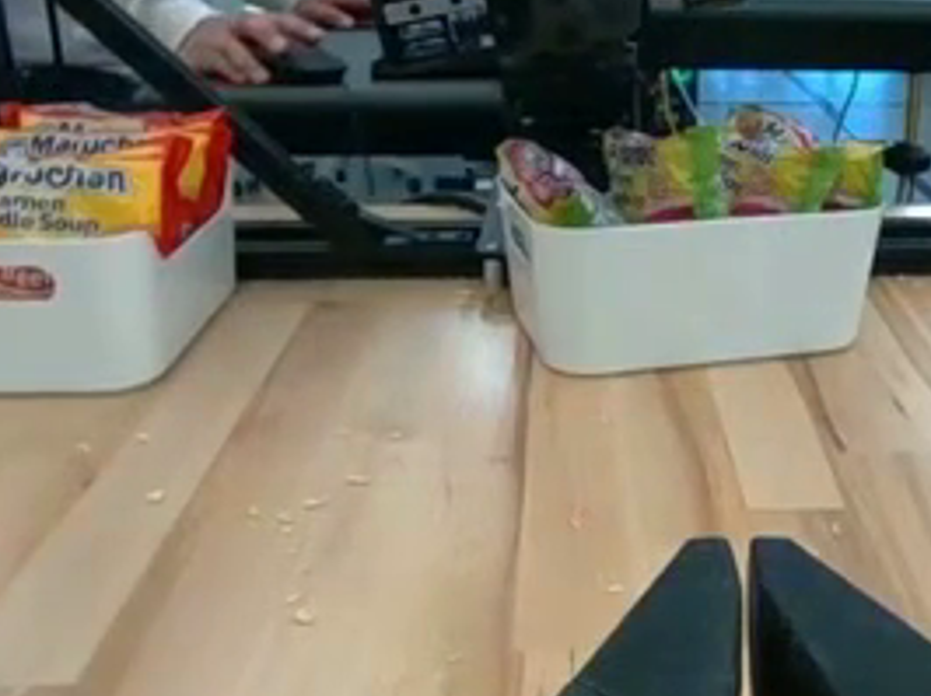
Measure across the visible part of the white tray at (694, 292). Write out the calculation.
True span: about 7.8 cm
Edge pixels: (684, 363), (690, 220)
Span in pixels = sqrt((690 - 684)^2 + (363 - 220)^2) = 143 px
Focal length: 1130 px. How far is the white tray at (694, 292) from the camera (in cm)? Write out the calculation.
Distance = focal length * true span / span in pixels = 1130 * 7.8 / 143 = 61.6 cm
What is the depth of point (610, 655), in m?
0.077
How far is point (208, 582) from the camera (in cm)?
41.4
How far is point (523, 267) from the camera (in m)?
0.601
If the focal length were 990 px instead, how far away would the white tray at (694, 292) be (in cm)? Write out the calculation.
Distance = focal length * true span / span in pixels = 990 * 7.8 / 143 = 54.0 cm
